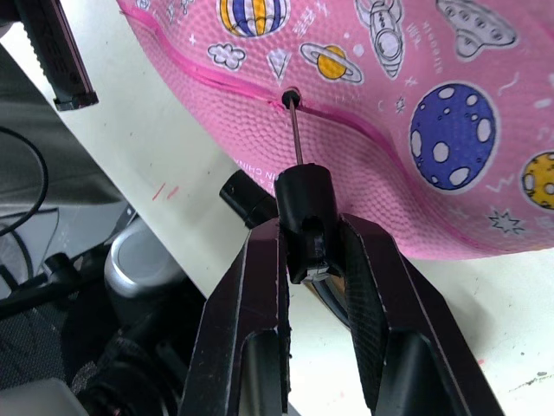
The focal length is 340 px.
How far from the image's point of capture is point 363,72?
0.113 metres

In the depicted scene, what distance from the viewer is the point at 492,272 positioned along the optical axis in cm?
17.8

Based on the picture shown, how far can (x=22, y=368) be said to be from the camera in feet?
1.622

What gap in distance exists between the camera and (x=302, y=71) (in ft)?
0.381

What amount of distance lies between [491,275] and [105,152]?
29.7 centimetres

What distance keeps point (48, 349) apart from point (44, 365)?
2.3cm

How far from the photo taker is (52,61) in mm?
112

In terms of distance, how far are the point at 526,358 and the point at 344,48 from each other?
18.7 cm

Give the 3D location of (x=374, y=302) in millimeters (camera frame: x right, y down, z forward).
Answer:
(19, 19, 67)

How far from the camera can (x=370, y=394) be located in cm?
6.9

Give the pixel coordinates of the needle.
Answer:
[295,129]

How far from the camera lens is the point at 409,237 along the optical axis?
0.118 meters

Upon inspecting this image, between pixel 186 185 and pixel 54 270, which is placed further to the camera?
pixel 54 270

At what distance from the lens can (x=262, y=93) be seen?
0.119m

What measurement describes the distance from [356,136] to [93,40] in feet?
0.827

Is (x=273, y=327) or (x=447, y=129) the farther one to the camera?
(x=447, y=129)

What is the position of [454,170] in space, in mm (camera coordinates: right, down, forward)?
(51, -10, 97)
